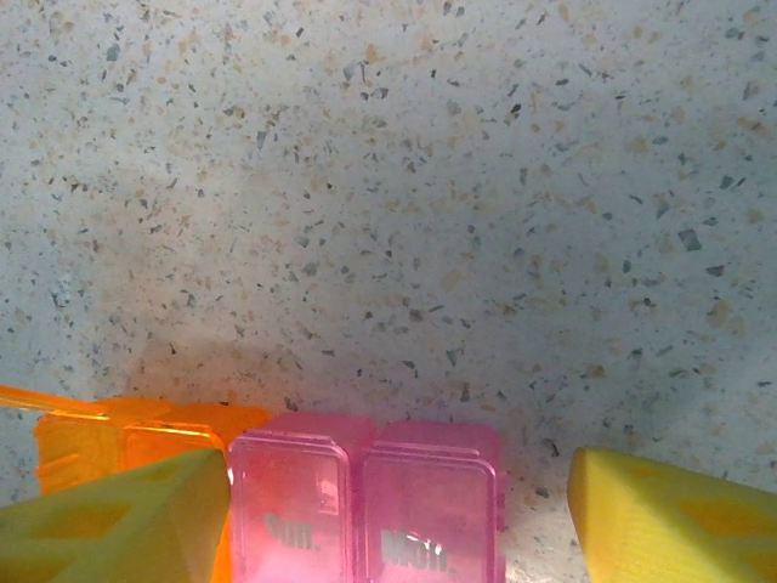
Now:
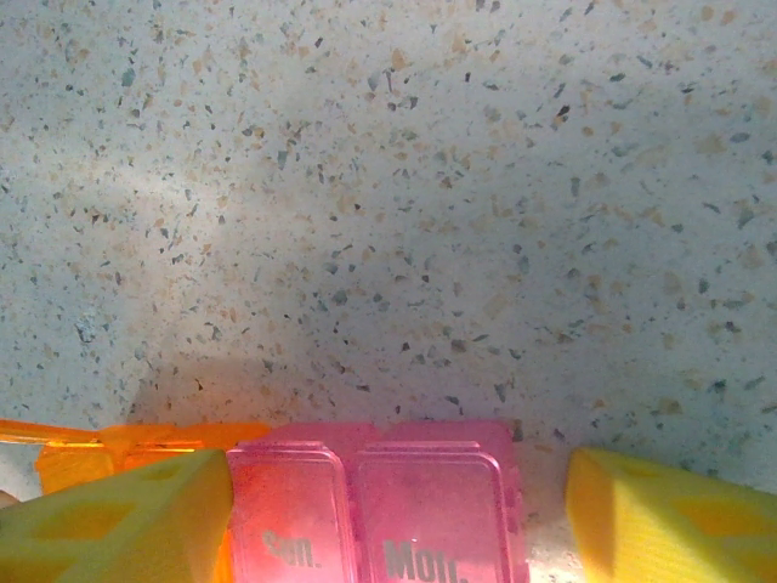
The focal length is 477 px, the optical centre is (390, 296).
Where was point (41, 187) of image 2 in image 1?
[20, 154]
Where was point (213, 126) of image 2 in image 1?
[195, 105]
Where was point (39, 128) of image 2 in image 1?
[19, 96]
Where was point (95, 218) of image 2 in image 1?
[74, 186]
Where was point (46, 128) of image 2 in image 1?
[27, 96]
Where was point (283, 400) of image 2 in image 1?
[253, 363]
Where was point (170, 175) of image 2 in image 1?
[152, 148]
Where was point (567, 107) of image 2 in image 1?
[519, 105]
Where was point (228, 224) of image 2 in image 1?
[207, 197]
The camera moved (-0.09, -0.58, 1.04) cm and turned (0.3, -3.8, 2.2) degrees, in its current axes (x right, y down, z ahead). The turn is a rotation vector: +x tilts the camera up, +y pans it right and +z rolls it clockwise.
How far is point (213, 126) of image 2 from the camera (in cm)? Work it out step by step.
In image 1: (195, 105)
Lens distortion: small
With the camera's turn undone = (195, 105) rotated by (-0.3, 3.8, -2.2) degrees = (224, 119)
Disparity in x = 224 - 213 = 11 px
Pixels from centre = 224 - 390 = -166 px
Depth = (focal length · move right - pixels from centre · move ahead) / disparity = (477 · (-0.09) - (-166) · 1.04) / 11 = (-42.93 - (-172.64)) / 11 = 129.71 / 11 = 11.8 cm
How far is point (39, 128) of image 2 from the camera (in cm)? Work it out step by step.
In image 1: (19, 96)
Lens distortion: small
With the camera's turn undone = (19, 96) rotated by (-0.3, 3.8, -2.2) degrees = (61, 121)
Disparity in x = 61 - 39 = 22 px
Pixels from centre = 61 - 390 = -329 px
Depth = (focal length · move right - pixels from centre · move ahead) / disparity = (477 · (-0.09) - (-329) · 1.04) / 22 = (-42.93 - (-342.16)) / 22 = 299.23 / 22 = 13.6 cm
